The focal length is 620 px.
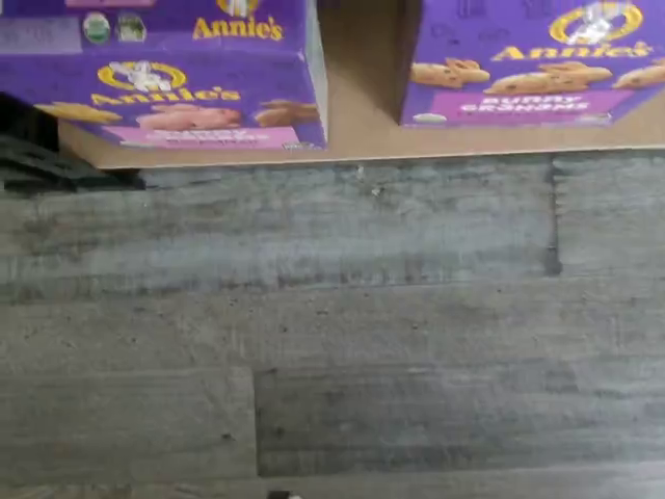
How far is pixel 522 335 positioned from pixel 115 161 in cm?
32.2

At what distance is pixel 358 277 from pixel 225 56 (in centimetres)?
27.8

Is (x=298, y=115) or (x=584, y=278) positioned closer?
(x=298, y=115)

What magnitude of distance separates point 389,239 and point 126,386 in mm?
237

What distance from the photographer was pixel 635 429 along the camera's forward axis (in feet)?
1.559

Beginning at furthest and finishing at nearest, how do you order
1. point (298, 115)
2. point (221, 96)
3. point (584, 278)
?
point (584, 278), point (298, 115), point (221, 96)

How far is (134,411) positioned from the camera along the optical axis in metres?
0.495

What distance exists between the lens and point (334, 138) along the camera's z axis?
16.68 inches

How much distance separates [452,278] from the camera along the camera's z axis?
0.486 metres

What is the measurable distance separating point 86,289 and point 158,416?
115 millimetres

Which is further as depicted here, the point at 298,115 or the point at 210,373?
the point at 210,373

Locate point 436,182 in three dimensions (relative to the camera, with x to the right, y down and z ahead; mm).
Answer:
(75, -61, 490)

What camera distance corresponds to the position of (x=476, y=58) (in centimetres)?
28.6

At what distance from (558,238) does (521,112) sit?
0.142 metres

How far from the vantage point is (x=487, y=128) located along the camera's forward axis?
0.416 metres

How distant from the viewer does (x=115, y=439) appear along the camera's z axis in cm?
49.6

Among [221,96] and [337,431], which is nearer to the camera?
[221,96]

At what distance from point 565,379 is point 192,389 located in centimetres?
28.8

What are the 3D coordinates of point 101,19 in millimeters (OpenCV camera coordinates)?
(-85, -85, 223)

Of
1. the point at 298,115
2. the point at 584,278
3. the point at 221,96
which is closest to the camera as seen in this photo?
the point at 221,96

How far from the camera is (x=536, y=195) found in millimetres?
486

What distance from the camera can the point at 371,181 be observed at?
49.3cm

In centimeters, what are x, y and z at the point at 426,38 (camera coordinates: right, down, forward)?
(3.6, -9.3, 26.3)
